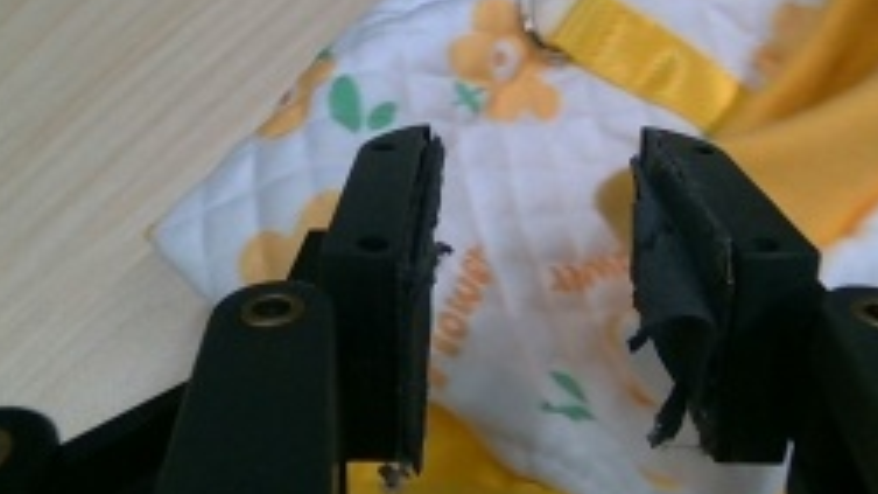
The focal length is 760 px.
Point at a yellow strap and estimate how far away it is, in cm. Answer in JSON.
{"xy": [610, 36], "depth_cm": 17.6}
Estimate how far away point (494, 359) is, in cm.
14.6
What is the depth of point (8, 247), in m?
0.174
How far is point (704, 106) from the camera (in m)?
0.171
